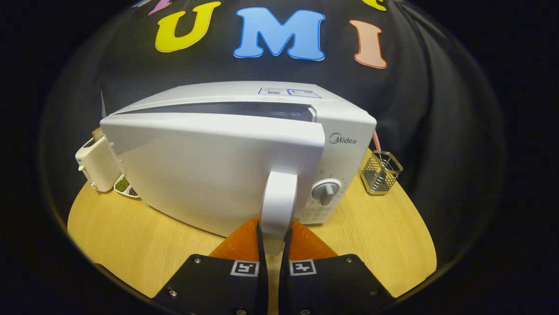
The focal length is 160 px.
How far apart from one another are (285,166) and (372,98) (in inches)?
25.10

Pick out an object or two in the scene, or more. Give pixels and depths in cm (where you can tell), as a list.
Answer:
- cream toaster [97, 165]
- upright door handle [279, 204]: 9.7 cm
- wire basket [380, 171]

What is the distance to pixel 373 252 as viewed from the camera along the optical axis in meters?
0.215

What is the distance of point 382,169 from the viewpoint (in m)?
0.311

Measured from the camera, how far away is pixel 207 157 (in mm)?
109

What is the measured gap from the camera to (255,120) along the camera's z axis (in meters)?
0.100

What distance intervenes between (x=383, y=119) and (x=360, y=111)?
0.568 meters

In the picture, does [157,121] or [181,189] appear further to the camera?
[181,189]

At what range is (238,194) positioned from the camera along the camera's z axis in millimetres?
130

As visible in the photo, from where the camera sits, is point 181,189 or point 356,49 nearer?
point 181,189

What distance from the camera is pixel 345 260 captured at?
0.064 metres

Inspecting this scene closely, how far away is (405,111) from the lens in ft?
1.622

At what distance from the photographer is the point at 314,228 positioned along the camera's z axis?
0.905ft

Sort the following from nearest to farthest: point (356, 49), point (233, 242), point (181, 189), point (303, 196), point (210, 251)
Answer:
point (233, 242) → point (303, 196) → point (181, 189) → point (210, 251) → point (356, 49)

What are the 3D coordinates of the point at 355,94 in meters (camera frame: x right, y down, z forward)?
(0.306, -0.285, 0.536)

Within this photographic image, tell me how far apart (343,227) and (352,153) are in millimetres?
213

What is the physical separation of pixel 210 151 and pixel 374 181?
38.0 centimetres

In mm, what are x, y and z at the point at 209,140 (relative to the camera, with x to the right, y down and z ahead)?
(-47, -13, 99)
